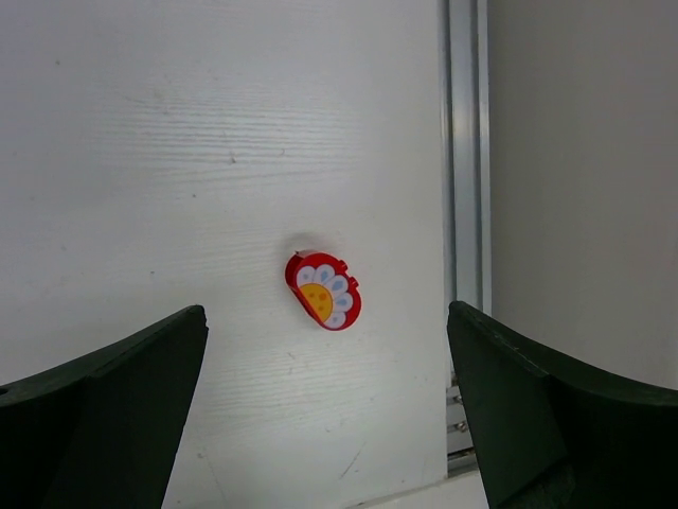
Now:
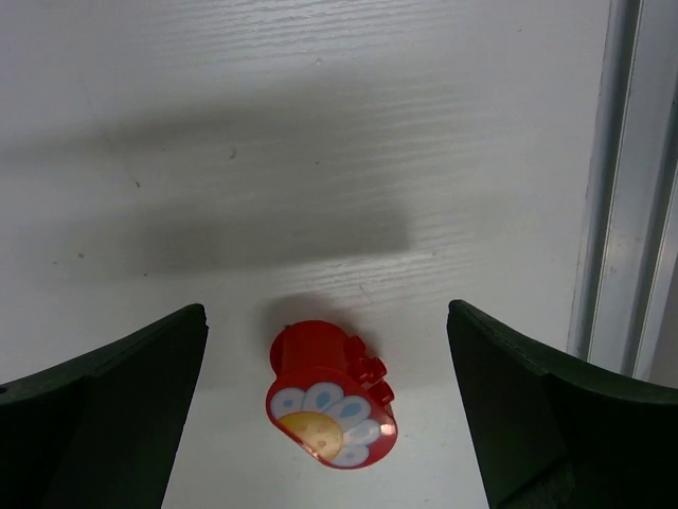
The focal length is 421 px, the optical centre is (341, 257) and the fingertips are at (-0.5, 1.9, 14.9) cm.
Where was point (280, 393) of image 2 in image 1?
[302, 269]
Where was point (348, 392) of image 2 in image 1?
[337, 273]
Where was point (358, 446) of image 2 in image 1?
[340, 313]
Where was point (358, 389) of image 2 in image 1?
[342, 271]
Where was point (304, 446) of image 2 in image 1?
[310, 311]
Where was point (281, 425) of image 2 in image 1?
[300, 292]
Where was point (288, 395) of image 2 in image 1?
[306, 270]
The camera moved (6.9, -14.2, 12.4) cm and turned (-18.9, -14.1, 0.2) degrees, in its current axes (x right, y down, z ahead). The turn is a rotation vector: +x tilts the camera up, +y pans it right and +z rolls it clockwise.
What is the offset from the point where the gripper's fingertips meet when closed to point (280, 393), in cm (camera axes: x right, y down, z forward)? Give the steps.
Same point in image 1: (302, 269)
Lens distortion: small
Corrected for the turn = (302, 269) rotated by (18.9, 14.1, -0.2) degrees = (408, 125)
Disparity in y = 125 - 393 = -268 px
Pixels from centre = 125 - 257 = -132 px
Depth = (focal length * move down - pixels from centre * move ahead) / disparity = (421 * (-14.2) - (-132) * 12.4) / (-268) = (-5978.2 - (-1636.8)) / (-268) = -4341.4 / (-268) = 16.2 cm
Right of the camera = (x - centre x) * depth / focal length = (280 - 341) * 16.2 / 421 = -2.3 cm
Down from the camera = (y - centre y) * depth / focal length = (393 - 257) * 16.2 / 421 = 5.2 cm
Offset = (right, down, depth) - fingertips = (-2.3, 5.2, 16.2) - (-0.5, 1.9, 14.9) = (-1.8, 3.3, 1.3) cm
Between the fingers? no
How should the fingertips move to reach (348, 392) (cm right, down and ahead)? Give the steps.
Same point in image 1: (337, 273)
Lens distortion: small
Corrected for the turn = (337, 273) rotated by (18.9, 14.1, -0.2) degrees = (445, 128)
Disparity in y = 128 - 392 = -264 px
Pixels from centre = 128 - 257 = -129 px
Depth = (focal length * move down - pixels from centre * move ahead) / disparity = (421 * (-14.2) - (-129) * 12.4) / (-264) = (-5978.2 - (-1599.6)) / (-264) = -4378.6 / (-264) = 16.6 cm
Right of the camera = (x - centre x) * depth / focal length = (348 - 341) * 16.6 / 421 = 0.3 cm
Down from the camera = (y - centre y) * depth / focal length = (392 - 257) * 16.6 / 421 = 5.3 cm
Offset = (right, down, depth) - fingertips = (0.3, 5.3, 16.6) - (-0.5, 1.9, 14.9) = (0.8, 3.4, 1.7) cm
Between the fingers? no
